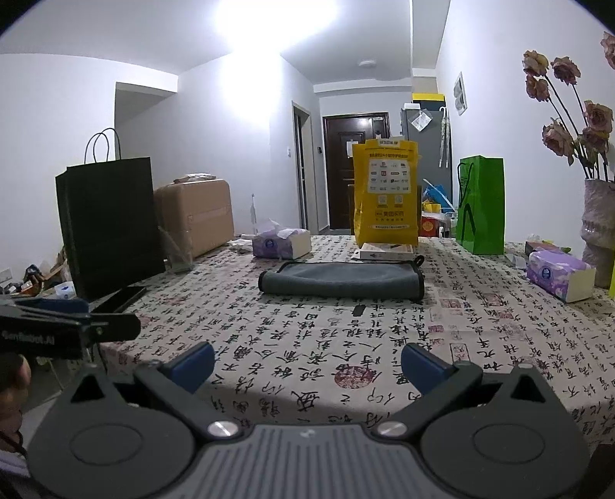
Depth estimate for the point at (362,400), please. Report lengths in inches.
Estimated at 9.5 inches.
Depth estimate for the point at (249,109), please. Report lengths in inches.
Estimated at 119.8 inches.
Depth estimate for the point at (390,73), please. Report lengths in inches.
Estimated at 152.2 inches.
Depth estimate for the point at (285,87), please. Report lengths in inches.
Estimated at 136.2 inches.
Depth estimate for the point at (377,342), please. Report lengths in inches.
Estimated at 13.3 inches.
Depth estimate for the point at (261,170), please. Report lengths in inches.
Estimated at 124.5 inches.
